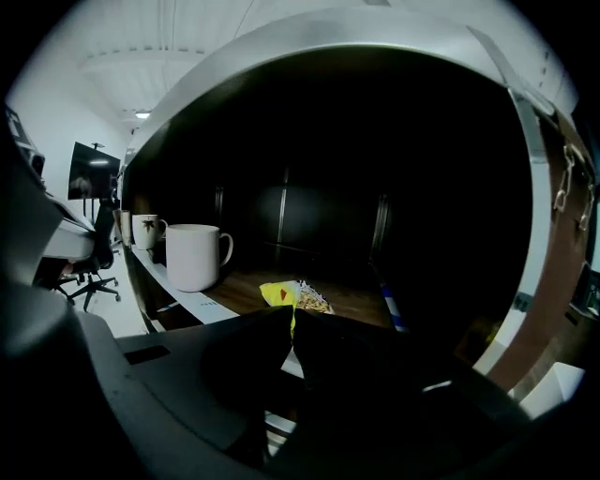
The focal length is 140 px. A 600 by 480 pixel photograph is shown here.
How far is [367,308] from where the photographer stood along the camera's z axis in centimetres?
19.5

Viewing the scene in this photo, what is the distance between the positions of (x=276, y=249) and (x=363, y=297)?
13.04 inches

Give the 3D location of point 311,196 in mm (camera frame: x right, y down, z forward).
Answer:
(48, -157, 503)

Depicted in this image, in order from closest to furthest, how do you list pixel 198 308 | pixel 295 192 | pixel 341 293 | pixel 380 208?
pixel 198 308 < pixel 341 293 < pixel 380 208 < pixel 295 192

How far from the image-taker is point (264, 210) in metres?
0.57

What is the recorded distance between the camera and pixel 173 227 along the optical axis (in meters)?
0.18

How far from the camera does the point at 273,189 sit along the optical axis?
55.2 centimetres

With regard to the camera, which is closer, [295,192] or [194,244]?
[194,244]

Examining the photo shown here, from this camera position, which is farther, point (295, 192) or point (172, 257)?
point (295, 192)

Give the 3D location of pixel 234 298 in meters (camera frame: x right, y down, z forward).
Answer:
(-0.092, 0.085, 0.185)

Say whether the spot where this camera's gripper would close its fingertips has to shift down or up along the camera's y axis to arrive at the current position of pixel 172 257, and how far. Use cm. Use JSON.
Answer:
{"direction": "up", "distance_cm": 2.8}

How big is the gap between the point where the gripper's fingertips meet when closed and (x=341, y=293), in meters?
0.16

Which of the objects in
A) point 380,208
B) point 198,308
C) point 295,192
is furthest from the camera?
point 295,192

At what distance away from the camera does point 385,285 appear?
0.28 metres

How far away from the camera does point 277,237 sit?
563 millimetres

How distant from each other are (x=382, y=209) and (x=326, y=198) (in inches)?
7.72

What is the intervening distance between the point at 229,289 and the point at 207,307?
54 mm

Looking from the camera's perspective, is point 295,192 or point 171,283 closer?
point 171,283

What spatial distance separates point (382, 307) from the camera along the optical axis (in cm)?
20.0

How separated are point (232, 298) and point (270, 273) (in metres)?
0.11

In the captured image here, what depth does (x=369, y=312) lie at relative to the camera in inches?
7.28

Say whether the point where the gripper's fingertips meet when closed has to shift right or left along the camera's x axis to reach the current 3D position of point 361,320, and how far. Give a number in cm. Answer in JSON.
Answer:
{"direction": "right", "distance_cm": 9.2}

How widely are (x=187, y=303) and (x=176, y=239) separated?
8.7 cm

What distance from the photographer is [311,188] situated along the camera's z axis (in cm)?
50.1

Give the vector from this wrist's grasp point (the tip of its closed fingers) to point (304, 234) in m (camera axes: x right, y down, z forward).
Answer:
(0.028, -0.070, 0.419)

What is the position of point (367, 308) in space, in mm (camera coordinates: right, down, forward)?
(106, 108, 194)

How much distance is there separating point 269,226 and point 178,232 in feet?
1.38
